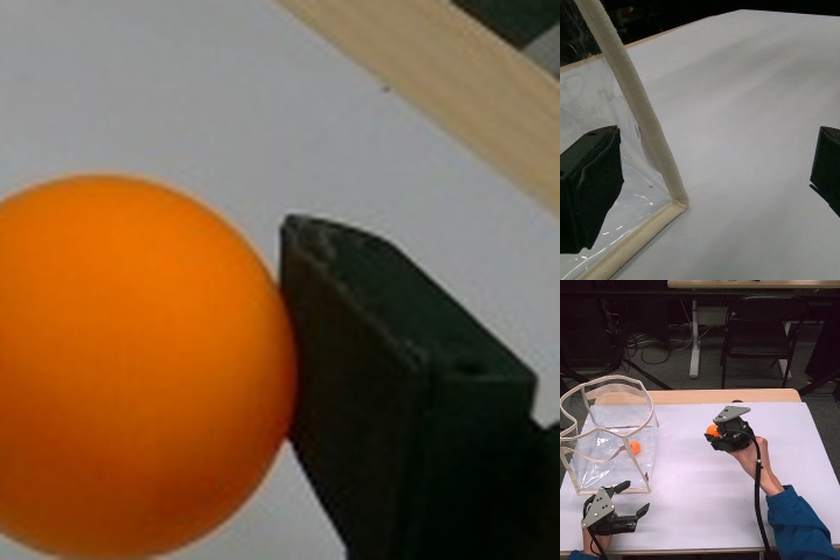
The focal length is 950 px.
1. What's the distance to pixel (212, 102) from the camera position? Use mm. Number only.
328
2. Camera-wise, pixel (10, 54) or pixel (98, 360), which is closer?
pixel (98, 360)
3. How far away does the orange ball at (102, 365) sit from the point where this was shot? Use mm. Number only.
76
4. camera to pixel (535, 28) distance pls
Use mm. Number only.
1593
5. the depth at pixel (531, 50)? Use mm. Number only.
1503
6. Of pixel (527, 356) and pixel (549, 98), which sits deeper in the scene?
pixel (549, 98)
7. I need the actual distance from pixel (10, 54) to the orange ball at (102, 365), not the on-screen one. Use mm. Number only.
255
